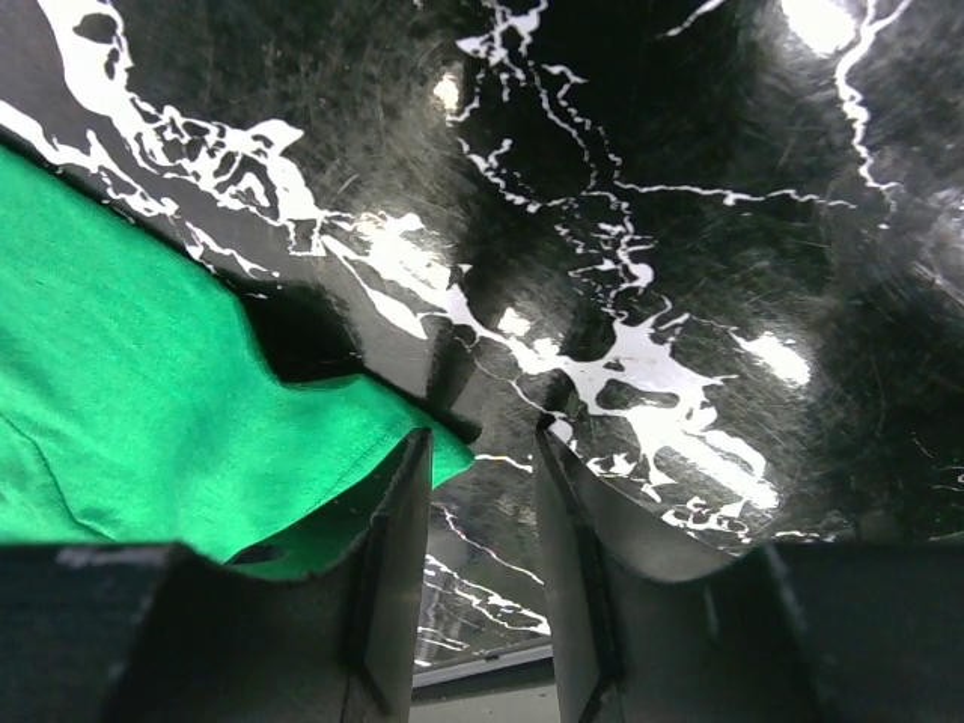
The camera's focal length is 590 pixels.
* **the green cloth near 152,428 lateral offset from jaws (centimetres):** left: 10.0
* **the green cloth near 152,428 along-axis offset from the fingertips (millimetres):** 20
